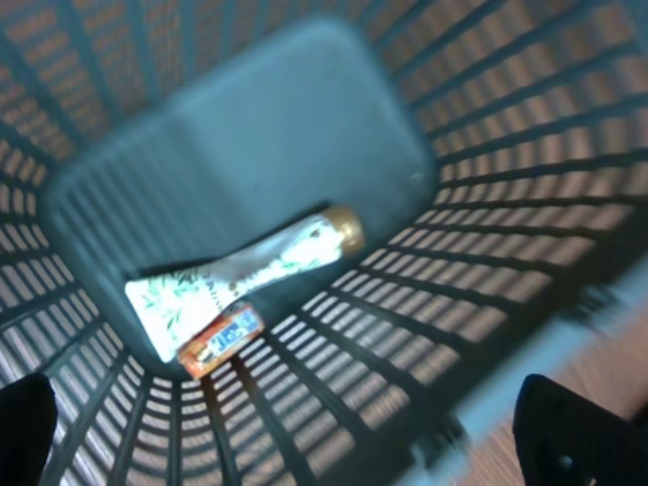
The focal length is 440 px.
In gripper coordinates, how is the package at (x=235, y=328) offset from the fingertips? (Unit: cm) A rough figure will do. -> 4 left, 15 down, 23 forward
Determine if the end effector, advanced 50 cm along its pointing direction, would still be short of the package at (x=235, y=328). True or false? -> false
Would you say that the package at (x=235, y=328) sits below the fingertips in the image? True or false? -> false
